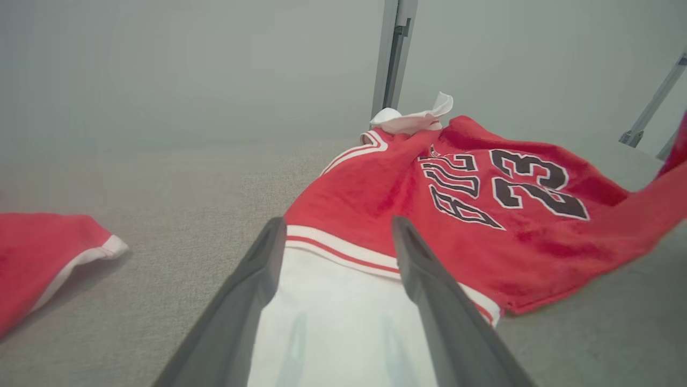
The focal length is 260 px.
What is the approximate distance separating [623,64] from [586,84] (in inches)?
5.03

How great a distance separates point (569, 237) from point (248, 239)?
0.786 feet

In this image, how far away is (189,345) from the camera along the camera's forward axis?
0.057 metres

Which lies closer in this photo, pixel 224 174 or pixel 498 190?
pixel 498 190

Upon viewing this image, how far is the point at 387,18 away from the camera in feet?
1.766

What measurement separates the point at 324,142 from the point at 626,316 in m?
0.334

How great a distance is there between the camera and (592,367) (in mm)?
143

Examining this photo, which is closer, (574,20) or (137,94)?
(137,94)

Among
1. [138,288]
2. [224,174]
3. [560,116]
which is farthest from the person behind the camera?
[560,116]

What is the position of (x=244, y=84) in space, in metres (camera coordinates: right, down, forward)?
(-0.204, -0.248, 0.531)

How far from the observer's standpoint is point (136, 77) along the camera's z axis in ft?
1.539

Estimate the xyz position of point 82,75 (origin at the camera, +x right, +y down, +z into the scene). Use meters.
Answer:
(-0.466, -0.232, 0.440)

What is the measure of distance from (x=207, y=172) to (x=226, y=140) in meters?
0.355

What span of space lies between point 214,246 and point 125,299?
59 millimetres

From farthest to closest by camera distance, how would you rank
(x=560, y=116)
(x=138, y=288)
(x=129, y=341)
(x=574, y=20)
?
(x=560, y=116) → (x=574, y=20) → (x=138, y=288) → (x=129, y=341)

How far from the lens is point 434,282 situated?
0.243 ft

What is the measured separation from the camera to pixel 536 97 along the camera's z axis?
0.738m

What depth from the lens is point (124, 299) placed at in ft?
0.506

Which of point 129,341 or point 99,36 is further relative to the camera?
point 99,36

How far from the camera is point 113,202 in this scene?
22.4cm

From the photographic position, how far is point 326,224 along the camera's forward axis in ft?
0.598

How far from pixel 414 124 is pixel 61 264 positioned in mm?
322

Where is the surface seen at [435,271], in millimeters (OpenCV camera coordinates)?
(26, 19, 77)
